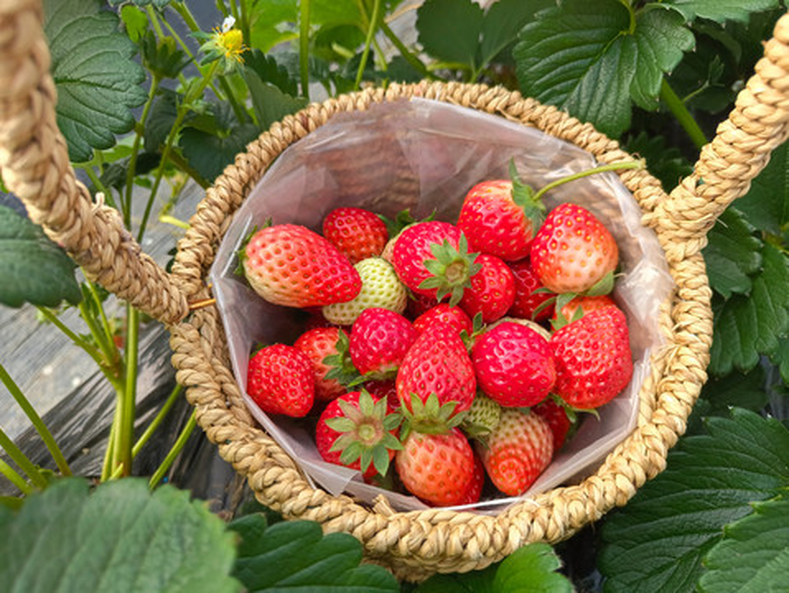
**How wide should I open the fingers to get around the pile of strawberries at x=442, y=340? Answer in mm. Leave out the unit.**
142

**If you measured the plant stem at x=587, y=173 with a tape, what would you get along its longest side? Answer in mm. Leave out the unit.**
43

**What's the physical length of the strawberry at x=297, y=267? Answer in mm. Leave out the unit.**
46

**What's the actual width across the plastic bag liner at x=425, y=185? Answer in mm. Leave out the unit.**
180

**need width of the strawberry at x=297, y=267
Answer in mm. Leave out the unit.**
30

